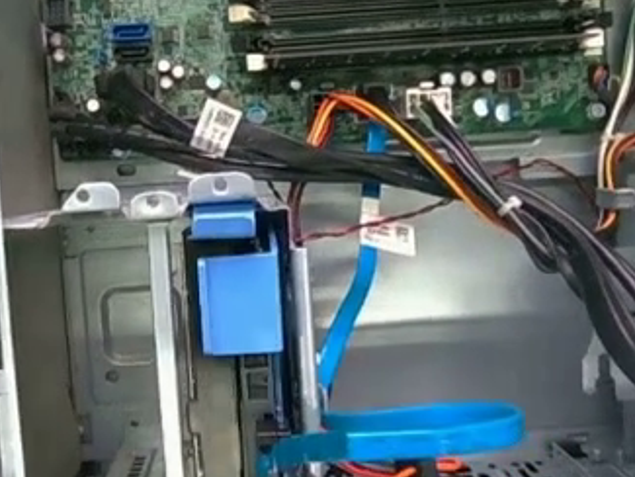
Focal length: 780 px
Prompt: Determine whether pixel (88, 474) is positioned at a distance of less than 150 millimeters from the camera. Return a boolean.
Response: false

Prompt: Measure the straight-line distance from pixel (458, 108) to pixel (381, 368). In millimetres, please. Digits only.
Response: 125

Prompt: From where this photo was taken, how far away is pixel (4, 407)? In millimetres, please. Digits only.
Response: 191

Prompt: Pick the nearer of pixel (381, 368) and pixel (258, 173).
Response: pixel (258, 173)

